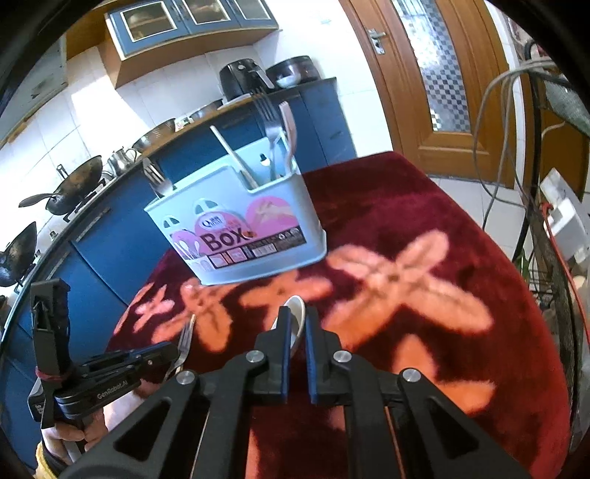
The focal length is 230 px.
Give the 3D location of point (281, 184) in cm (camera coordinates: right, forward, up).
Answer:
(-1.3, 20.6, 6.7)

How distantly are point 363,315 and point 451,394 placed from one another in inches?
3.86

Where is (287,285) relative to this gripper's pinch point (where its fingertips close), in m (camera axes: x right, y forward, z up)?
(-0.010, 0.111, 0.005)

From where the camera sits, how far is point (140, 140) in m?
0.66

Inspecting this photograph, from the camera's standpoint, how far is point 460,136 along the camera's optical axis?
95.6 centimetres

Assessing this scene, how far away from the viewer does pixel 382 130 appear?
127.3cm

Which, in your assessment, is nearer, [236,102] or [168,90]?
[236,102]

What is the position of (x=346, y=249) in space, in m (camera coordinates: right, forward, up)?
(0.058, 0.257, 0.008)

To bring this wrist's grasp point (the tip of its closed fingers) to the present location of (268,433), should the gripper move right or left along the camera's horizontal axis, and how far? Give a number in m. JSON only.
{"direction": "left", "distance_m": 0.021}

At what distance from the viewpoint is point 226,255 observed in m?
0.26

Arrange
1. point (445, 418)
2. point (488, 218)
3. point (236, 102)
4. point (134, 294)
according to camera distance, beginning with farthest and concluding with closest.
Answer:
point (488, 218) > point (236, 102) > point (134, 294) > point (445, 418)

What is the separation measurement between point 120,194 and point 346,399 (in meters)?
0.77

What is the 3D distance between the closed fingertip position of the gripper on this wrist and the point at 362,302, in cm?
8.2

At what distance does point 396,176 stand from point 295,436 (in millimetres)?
383

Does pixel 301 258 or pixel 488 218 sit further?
pixel 488 218

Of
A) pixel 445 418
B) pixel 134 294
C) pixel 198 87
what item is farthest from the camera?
pixel 198 87

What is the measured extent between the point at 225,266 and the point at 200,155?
63.1 centimetres

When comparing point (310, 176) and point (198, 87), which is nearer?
point (310, 176)

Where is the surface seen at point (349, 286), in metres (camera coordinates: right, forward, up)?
(0.050, 0.209, -0.029)

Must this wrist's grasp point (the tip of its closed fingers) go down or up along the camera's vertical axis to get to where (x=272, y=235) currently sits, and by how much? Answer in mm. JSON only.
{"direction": "up", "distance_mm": 58}

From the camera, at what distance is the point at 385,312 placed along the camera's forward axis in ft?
0.56

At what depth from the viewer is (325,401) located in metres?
0.06

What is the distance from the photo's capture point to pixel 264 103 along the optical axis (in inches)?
7.66

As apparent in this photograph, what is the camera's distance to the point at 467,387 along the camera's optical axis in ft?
0.32

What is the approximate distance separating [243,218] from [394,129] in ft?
4.72

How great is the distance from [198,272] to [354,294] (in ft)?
0.69

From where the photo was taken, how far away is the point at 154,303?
32.0cm
